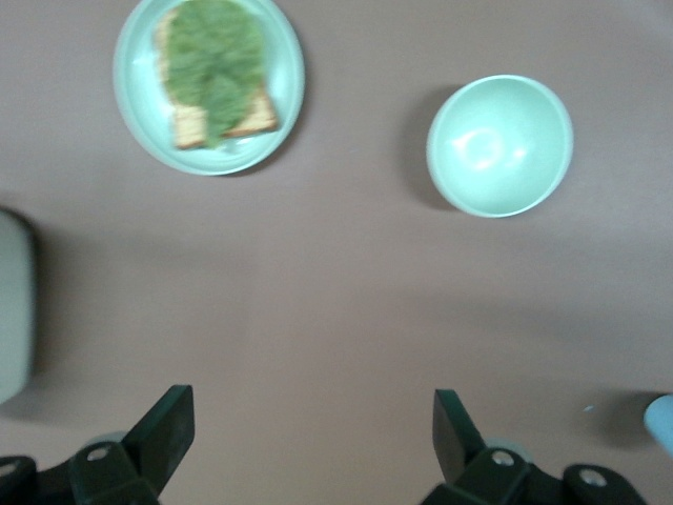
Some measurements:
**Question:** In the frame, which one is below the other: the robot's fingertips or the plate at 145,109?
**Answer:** the robot's fingertips

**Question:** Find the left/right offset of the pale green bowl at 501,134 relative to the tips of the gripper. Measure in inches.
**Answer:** right: 7.1 inches

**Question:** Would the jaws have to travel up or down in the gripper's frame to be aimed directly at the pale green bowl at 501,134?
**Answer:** up

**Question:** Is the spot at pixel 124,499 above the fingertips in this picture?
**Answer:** no

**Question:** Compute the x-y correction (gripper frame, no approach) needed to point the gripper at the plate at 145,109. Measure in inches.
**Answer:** left: 8.0 inches and up: 7.8 inches

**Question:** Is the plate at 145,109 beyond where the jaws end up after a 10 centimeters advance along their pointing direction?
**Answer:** yes

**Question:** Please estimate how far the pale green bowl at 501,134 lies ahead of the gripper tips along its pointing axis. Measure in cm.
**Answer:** around 28.2 centimeters

